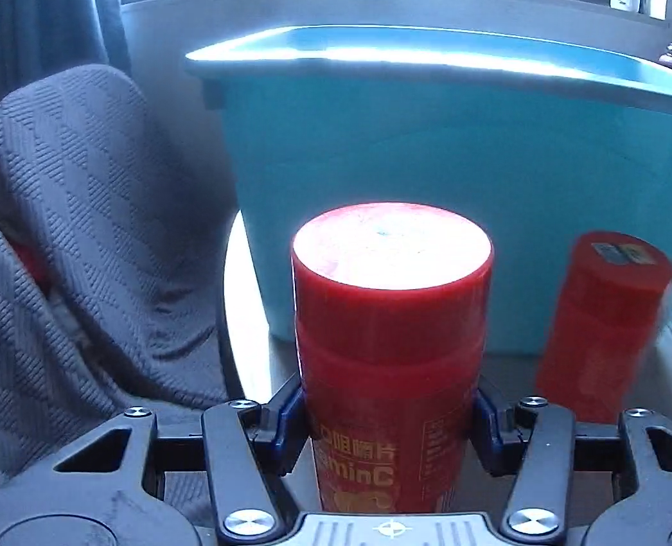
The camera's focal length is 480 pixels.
For the teal storage bin at (x=496, y=183) and the spot at (x=378, y=477), which is farther from the camera? Answer in JSON.
=> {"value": "teal storage bin at (x=496, y=183)"}
For the spot at (x=433, y=86) and the spot at (x=336, y=436), which is farther from the camera? Answer in JSON.
=> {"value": "spot at (x=433, y=86)"}
For the spot at (x=578, y=151) and the spot at (x=449, y=300), which is farther from the camera? Answer in JSON.
=> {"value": "spot at (x=578, y=151)"}
For the spot at (x=637, y=428) and the spot at (x=604, y=250), which is farther from the camera? Answer in JSON.
=> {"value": "spot at (x=604, y=250)"}
